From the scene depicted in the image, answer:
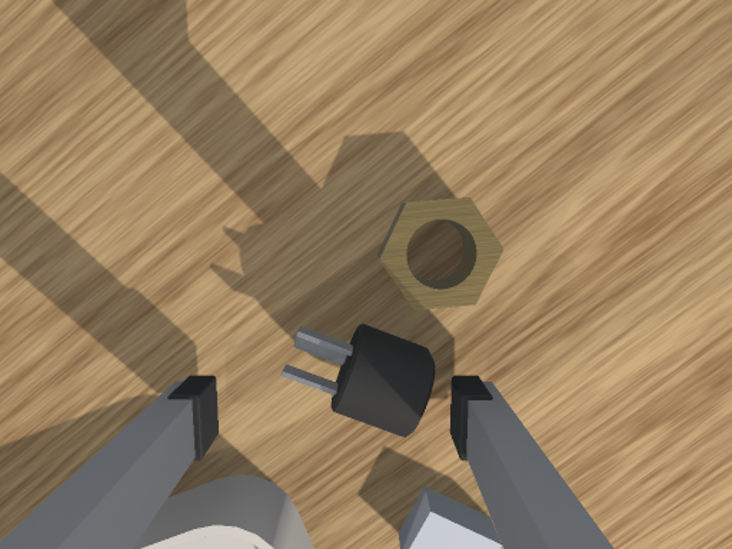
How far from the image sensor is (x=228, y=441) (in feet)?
0.522

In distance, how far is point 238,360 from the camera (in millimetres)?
155

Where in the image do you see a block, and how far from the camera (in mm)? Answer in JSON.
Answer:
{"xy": [446, 525], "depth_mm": 149}

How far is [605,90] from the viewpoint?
14.4cm

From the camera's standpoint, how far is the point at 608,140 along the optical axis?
0.147 m

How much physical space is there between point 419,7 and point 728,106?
10.4 centimetres

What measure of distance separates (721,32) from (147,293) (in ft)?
0.663

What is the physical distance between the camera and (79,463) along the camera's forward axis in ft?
0.524

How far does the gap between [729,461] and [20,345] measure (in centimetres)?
25.1

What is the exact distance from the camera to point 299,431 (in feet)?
0.522

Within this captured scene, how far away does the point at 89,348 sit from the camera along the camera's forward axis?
0.506ft

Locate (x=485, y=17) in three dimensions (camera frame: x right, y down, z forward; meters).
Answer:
(0.037, -0.080, 0.141)

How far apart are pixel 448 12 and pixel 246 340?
12.4 cm

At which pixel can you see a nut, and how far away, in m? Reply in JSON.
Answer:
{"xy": [469, 268], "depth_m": 0.139}

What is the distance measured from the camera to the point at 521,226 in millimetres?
150

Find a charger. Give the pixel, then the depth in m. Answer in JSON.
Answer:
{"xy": [372, 376], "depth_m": 0.124}

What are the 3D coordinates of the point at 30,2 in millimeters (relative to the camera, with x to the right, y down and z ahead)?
(-103, -83, 139)
